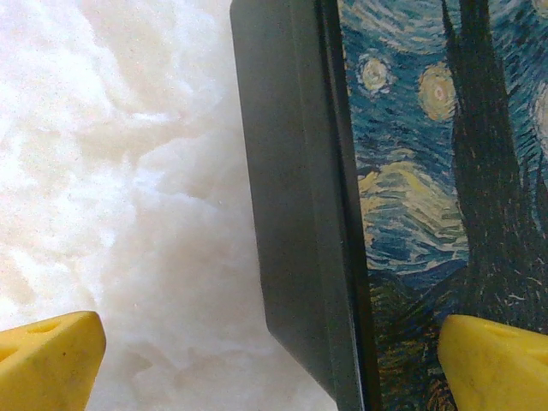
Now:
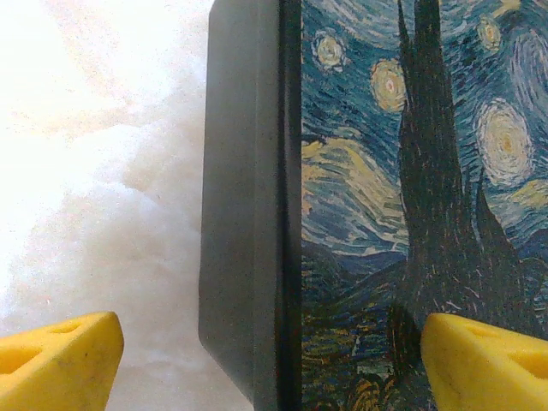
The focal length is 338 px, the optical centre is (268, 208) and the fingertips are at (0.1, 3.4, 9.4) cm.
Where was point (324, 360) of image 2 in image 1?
[398, 370]
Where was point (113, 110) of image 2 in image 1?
[169, 123]
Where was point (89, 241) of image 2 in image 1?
[163, 249]
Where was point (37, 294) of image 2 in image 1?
[126, 299]
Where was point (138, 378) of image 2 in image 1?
[216, 365]
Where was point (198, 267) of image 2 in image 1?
[258, 263]
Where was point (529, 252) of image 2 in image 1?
out of view
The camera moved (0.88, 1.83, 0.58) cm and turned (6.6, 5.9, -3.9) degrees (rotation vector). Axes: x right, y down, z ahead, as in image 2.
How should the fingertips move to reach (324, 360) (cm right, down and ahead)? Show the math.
Same point in image 1: (398, 370)
Lens distortion: small
Corrected for the turn = (398, 370) rotated by (-6.6, -5.9, 3.9) degrees = (354, 422)
Shift in y = 422 - 360 = 62 px
Pixels from centre = 422 - 208 = 214 px
Depth = (focal length * move down - pixels from centre * move ahead) / shift = (338 * 1.83 - 214 * 0.58) / 62 = (618.54 - 124.12) / 62 = 494.42 / 62 = 8.0 cm
Right of the camera = (x - centre x) * depth / focal length = (324 - 268) * 8.0 / 338 = 1.3 cm
Down from the camera = (y - centre y) * depth / focal length = (360 - 208) * 8.0 / 338 = 3.6 cm
Offset = (right, down, depth) - fingertips = (1.3, 3.6, 8.0) - (0.1, 3.4, 9.4) = (1.2, 0.2, -1.4) cm
Between the fingers? yes
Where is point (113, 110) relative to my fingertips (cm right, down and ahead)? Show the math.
Same point in image 1: (169, 123)
Lens distortion: small
Corrected for the turn = (169, 123) rotated by (-6.6, -5.9, 3.9) degrees = (138, 153)
Shift in y = 153 - 110 = 43 px
Pixels from centre = 153 - 208 = -55 px
Depth = (focal length * move down - pixels from centre * move ahead) / shift = (338 * 1.83 - (-55) * 0.58) / 43 = (618.54 - (-31.9)) / 43 = 650.44 / 43 = 15.1 cm
Right of the camera = (x - centre x) * depth / focal length = (113 - 268) * 15.1 / 338 = -6.9 cm
Down from the camera = (y - centre y) * depth / focal length = (110 - 208) * 15.1 / 338 = -4.4 cm
Offset = (right, down, depth) - fingertips = (-6.9, -4.4, 15.1) - (0.1, 3.4, 9.4) = (-7.0, -7.8, 5.7) cm
Between the fingers? no
